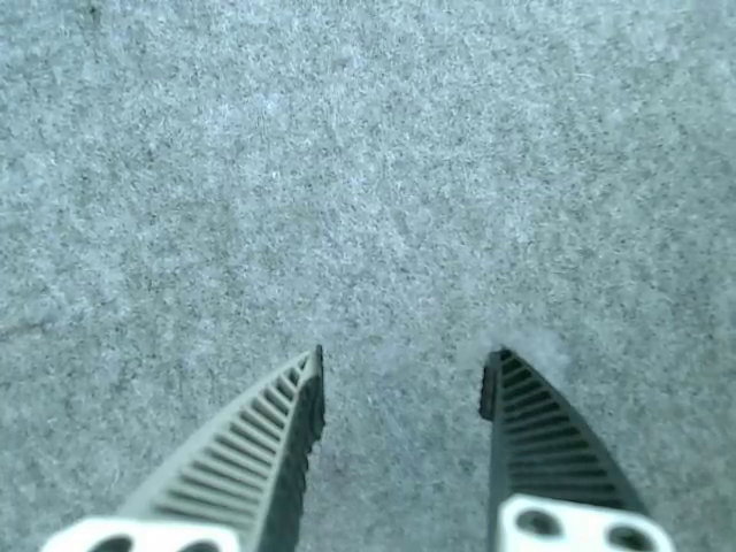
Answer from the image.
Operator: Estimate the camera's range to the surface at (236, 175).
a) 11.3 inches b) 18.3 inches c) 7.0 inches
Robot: c)
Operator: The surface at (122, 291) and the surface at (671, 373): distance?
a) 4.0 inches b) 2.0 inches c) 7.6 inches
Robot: c)
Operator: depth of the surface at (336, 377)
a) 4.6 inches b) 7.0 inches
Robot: b)
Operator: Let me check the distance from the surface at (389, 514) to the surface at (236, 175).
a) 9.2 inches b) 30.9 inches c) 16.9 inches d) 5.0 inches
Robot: d)
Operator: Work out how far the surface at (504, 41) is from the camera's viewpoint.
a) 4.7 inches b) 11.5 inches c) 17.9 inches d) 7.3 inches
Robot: d)
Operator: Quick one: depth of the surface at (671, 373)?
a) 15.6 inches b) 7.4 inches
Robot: b)
